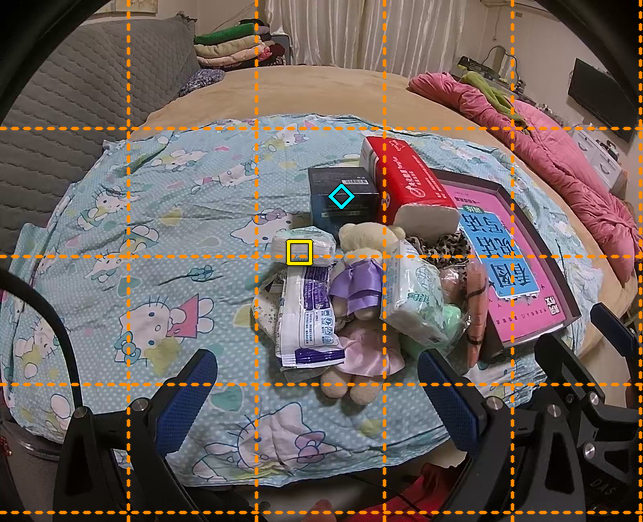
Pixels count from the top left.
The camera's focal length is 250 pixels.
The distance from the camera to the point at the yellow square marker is 20.8 cm.
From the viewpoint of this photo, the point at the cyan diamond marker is 25.1 cm away.
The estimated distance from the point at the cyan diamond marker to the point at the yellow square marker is 8.8 cm.
